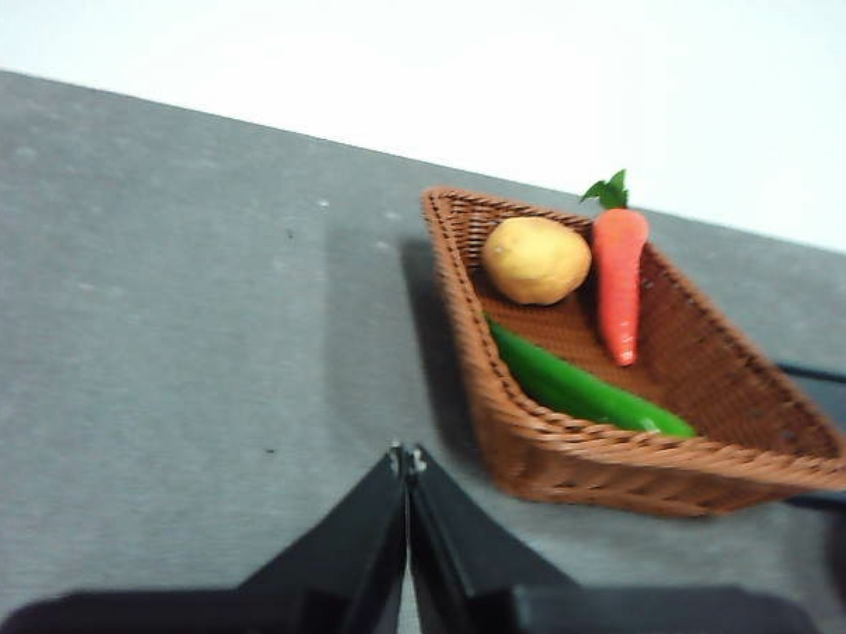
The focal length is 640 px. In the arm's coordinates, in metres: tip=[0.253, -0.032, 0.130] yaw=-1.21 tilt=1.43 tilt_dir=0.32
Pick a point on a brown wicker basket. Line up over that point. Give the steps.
Brown wicker basket: pixel (538, 442)
Spot straight below the gripper: below the picture
Gap right in the picture ≈ 0.071 m
Gap up in the picture ≈ 0.104 m
Picture right, in the arm's axes = (cos(yaw), sin(yaw)) = (cos(-1.21), sin(-1.21)) = (0.353, -0.936)
Picture up, in the arm's axes = (-sin(yaw), cos(yaw)) = (0.936, 0.353)
Move = gap right × picture right + gap up × picture up = 0.071 × (0.353, -0.936) + 0.104 × (0.936, 0.353) = (0.122, -0.030) m
Target = tip + move = (0.253, -0.032) + (0.122, -0.030) = (0.375, -0.062) m
Distance to move = √(0.122² + (-0.030)²) = 0.126 m
Lined up before moving (within 0.02 m)? 0.126 ≥ 0.02, so no
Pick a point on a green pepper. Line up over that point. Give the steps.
Green pepper: pixel (587, 392)
Spot straight below the gripper: below the picture
Gap right in the picture ≈ 0.119 m
Gap up in the picture ≈ 0.180 m
Picture right, in the arm's axes = (cos(yaw), sin(yaw)) = (cos(-1.21), sin(-1.21)) = (0.353, -0.936)
Picture up, in the arm's axes = (-sin(yaw), cos(yaw)) = (0.936, 0.353)
Move = gap right × picture right + gap up × picture up = 0.119 × (0.353, -0.936) + 0.180 × (0.936, 0.353) = (0.210, -0.048) m
Target = tip + move = (0.253, -0.032) + (0.210, -0.048) = (0.463, -0.080) m
Distance to move = √(0.210² + (-0.048)²) = 0.215 m
Lined up before moving (within 0.02 m)? 0.215 ≥ 0.02, so no
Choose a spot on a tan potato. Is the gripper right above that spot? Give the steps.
Tan potato: pixel (535, 258)
Spot straight below the gripper: below the picture
Gap right in the picture ≈ 0.104 m
Gap up in the picture ≈ 0.305 m
Picture right, in the arm's axes = (cos(yaw), sin(yaw)) = (cos(-1.21), sin(-1.21)) = (0.353, -0.936)
Picture up, in the arm's axes = (-sin(yaw), cos(yaw)) = (0.936, 0.353)
Move = gap right × picture right + gap up × picture up = 0.104 × (0.353, -0.936) + 0.305 × (0.936, 0.353) = (0.322, 0.010) m
Target = tip + move = (0.253, -0.032) + (0.322, 0.010) = (0.575, -0.022) m
Distance to move = √(0.322² + 0.010²) = 0.322 m
Lined up (within 0.02 m)? 0.322 ≥ 0.02, so no
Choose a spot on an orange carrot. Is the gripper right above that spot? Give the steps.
Orange carrot: pixel (620, 281)
Spot straight below the gripper: below the picture
Gap right in the picture ≈ 0.175 m
Gap up in the picture ≈ 0.319 m
Picture right, in the arm's axes = (cos(yaw), sin(yaw)) = (cos(-1.21), sin(-1.21)) = (0.353, -0.936)
Picture up, in the arm's axes = (-sin(yaw), cos(yaw)) = (0.936, 0.353)
Move = gap right × picture right + gap up × picture up = 0.175 × (0.353, -0.936) + 0.319 × (0.936, 0.353) = (0.360, -0.051) m
Target = tip + move = (0.253, -0.032) + (0.360, -0.051) = (0.613, -0.083) m
Distance to move = √(0.360² + (-0.051)²) = 0.364 m
Lined up (within 0.02 m)? 0.364 ≥ 0.02, so no
